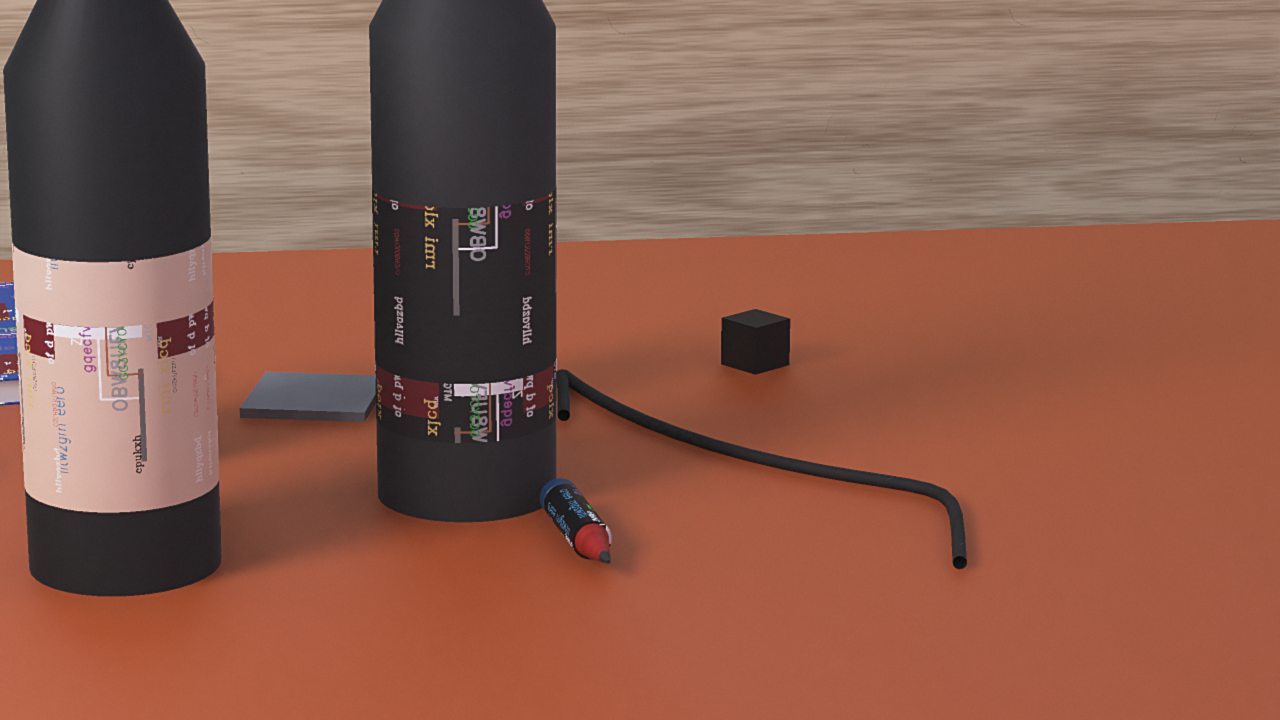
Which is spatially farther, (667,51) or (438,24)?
(667,51)

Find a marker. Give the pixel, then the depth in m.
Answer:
[576,520], 1.476 m

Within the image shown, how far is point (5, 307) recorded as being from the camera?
1.826 metres

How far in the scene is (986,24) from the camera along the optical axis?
86.61 inches

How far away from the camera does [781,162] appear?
86.86 inches

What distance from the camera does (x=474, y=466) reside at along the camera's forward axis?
1.515 meters

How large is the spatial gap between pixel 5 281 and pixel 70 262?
1.869 feet

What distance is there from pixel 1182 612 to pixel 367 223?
2.939 ft

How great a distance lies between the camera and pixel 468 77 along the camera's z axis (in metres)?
1.461

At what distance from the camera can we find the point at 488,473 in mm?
1518

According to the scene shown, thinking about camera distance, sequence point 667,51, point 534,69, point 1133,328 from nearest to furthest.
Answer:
point 534,69 → point 1133,328 → point 667,51

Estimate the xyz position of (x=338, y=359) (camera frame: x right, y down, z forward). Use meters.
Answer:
(-0.169, 0.000, 1.781)

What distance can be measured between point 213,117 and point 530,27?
70.6 centimetres

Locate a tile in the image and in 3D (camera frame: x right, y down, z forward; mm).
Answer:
[311, 397], at (-175, 20, 1695)

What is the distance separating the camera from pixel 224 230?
2.161 m

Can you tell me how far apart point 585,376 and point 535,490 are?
8.85 inches

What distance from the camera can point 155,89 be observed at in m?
1.369

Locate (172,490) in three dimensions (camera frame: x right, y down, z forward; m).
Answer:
(-0.209, 0.058, 1.421)

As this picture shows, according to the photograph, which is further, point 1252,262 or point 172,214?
point 1252,262
